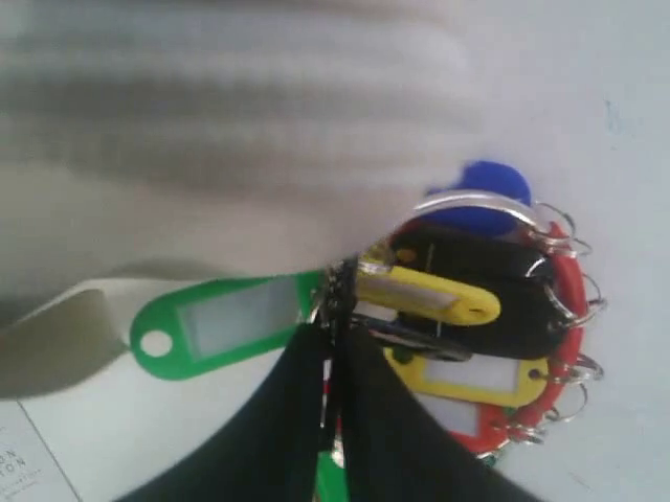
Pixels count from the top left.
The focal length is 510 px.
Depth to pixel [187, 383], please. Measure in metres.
about 0.200 m
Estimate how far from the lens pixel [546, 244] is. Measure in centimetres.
about 15.6 cm
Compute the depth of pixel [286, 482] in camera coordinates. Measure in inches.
about 2.5 in
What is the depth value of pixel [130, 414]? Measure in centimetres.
about 20.7 cm
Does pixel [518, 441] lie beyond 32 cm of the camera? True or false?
false
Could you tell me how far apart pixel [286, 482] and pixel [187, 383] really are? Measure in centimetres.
about 15.0 cm
